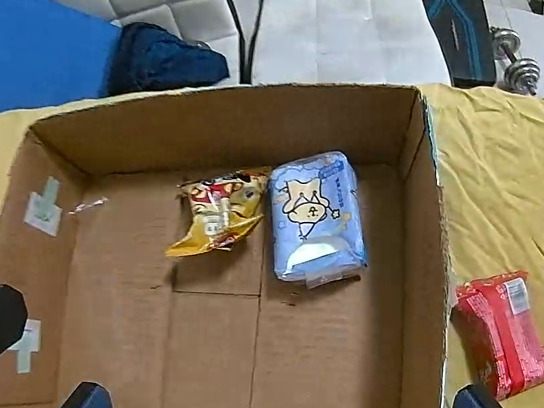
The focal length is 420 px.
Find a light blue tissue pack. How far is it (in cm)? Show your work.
Location: (318, 217)
Edges: (305, 159), (323, 284)
Span in the image = sqrt((323 - 305)^2 + (284 - 159)^2) = 126 px
Real span ≈ 10.1 cm
Depth = focal length * real span / span in the image = 420 * 10.1 / 126 = 33.7 cm
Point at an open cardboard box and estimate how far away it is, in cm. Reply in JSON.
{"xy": [425, 243], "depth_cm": 26.6}
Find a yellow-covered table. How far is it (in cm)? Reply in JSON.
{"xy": [518, 163], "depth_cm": 34.1}
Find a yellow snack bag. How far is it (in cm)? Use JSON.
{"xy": [217, 213], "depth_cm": 32.0}
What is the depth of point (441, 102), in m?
0.368
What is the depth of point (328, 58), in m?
0.782
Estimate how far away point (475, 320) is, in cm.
29.9
